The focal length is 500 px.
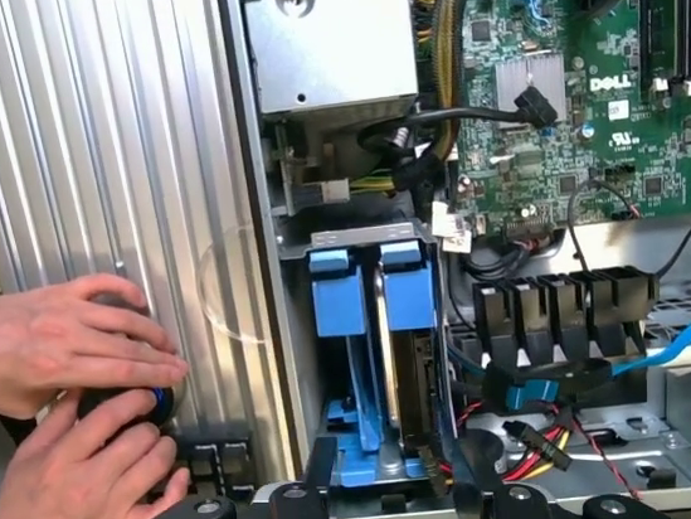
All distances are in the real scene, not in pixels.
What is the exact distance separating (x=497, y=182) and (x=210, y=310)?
0.241 meters

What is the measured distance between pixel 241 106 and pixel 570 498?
0.737ft

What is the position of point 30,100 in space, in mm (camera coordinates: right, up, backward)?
(-239, 121, -380)

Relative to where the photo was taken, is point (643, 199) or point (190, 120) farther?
point (190, 120)

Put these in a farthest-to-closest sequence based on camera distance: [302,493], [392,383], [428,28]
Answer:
[428,28], [392,383], [302,493]

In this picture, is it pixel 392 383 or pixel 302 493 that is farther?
pixel 392 383

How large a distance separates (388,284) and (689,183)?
259 mm

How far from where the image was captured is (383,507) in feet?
0.763

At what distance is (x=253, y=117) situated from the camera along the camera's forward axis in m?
0.197

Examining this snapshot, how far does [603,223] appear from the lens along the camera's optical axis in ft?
1.186

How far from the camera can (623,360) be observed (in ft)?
0.896

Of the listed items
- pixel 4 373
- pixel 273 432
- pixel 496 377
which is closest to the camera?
pixel 496 377

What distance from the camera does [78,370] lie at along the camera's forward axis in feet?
1.055

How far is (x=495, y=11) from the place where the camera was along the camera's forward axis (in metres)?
0.324

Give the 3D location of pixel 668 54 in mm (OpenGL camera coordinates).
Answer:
(198, 125, -296)

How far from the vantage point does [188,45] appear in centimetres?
36.4

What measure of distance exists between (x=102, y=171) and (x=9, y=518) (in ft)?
0.799

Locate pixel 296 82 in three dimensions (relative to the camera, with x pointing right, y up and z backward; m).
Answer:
(-0.019, 0.070, -0.197)

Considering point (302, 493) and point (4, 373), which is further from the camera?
point (4, 373)

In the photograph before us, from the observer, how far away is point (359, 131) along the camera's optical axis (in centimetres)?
28.5

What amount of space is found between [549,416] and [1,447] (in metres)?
0.463

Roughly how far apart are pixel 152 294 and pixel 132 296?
3.0cm

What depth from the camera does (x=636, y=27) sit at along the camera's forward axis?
1.053ft
